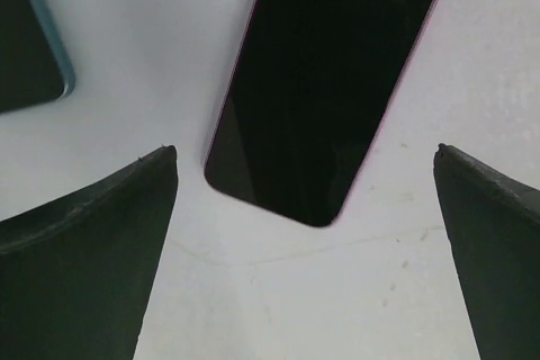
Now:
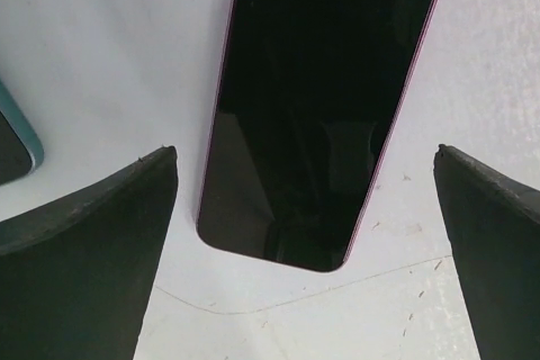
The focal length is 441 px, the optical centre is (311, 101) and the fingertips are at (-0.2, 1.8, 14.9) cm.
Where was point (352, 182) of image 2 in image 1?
[353, 142]
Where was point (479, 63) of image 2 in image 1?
[480, 43]
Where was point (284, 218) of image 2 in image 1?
[286, 170]
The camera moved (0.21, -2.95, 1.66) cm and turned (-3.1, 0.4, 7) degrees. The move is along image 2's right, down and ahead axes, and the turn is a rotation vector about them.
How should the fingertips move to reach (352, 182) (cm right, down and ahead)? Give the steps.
Match in image 1: (353, 142)
Lens distortion: small
Without the rotation = (353, 142) rotated by (3.1, -0.4, -7) degrees = (353, 113)
Parallax in y = 113 - 182 = -69 px
Pixels from centre = 113 - 101 = 12 px
Depth = (focal length · move down - pixels from centre · move ahead) / parallax = (441 · (-2.95) - 12 · 1.66) / (-69) = (-1300.95 - 19.92) / (-69) = -1320.87 / (-69) = 19.1 cm
Right of the camera = (x - centre x) · depth / focal length = (352 - 311) · 19.1 / 441 = 1.8 cm
Down from the camera = (y - centre y) · depth / focal length = (182 - 101) · 19.1 / 441 = 3.5 cm
Offset = (right, down, depth) - fingertips = (1.8, 3.5, 19.1) - (-0.2, 1.8, 14.9) = (2.0, 1.7, 4.2) cm
Between the fingers? no
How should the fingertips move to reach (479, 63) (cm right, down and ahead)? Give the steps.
Match in image 1: (480, 43)
Lens distortion: small
Without the rotation = (480, 43) rotated by (3.1, -0.4, -7) degrees = (468, -1)
Parallax in y = -1 - 63 = -64 px
Pixels from centre = -1 - 101 = -102 px
Depth = (focal length · move down - pixels from centre · move ahead) / parallax = (441 · (-2.95) - (-102) · 1.66) / (-64) = (-1300.95 - (-169.32)) / (-64) = -1131.63 / (-64) = 17.7 cm
Right of the camera = (x - centre x) · depth / focal length = (479 - 311) · 17.7 / 441 = 6.7 cm
Down from the camera = (y - centre y) · depth / focal length = (63 - 101) · 17.7 / 441 = -1.5 cm
Offset = (right, down, depth) - fingertips = (6.7, -1.5, 17.7) - (-0.2, 1.8, 14.9) = (6.9, -3.3, 2.8) cm
Between the fingers? no
